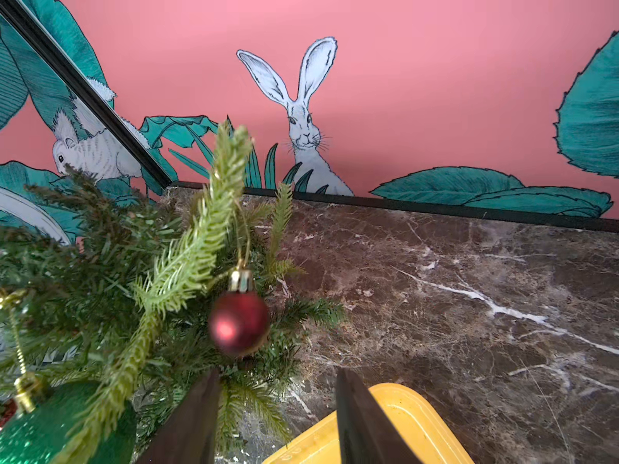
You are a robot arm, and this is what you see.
Is the glittery green ball located at the right of the gripper, in this picture?
A: No B: Yes
Answer:
A: No
Checking: how far is the glittery green ball from my camera right now?
A: 5.8 inches B: 3.0 inches C: 4.2 inches D: 2.1 inches
Answer:
C: 4.2 inches
To point my fingers straight at the glittery green ball, up or down in my image?
A: up B: down
Answer:
B: down
